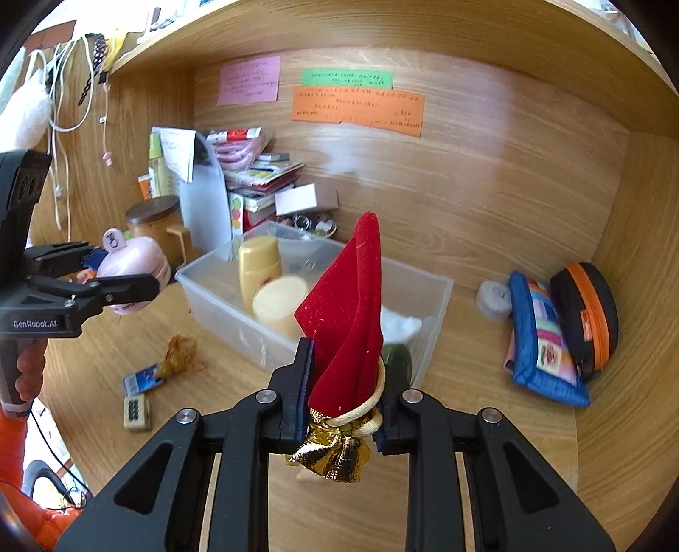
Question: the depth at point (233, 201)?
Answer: Around 35.5 centimeters.

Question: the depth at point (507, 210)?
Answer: Around 30.2 centimeters.

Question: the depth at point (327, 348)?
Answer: Around 10.2 centimeters.

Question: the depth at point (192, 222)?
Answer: Around 40.4 centimeters.

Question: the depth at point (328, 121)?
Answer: Around 34.7 centimeters.

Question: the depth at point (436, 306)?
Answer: Around 28.6 centimeters.

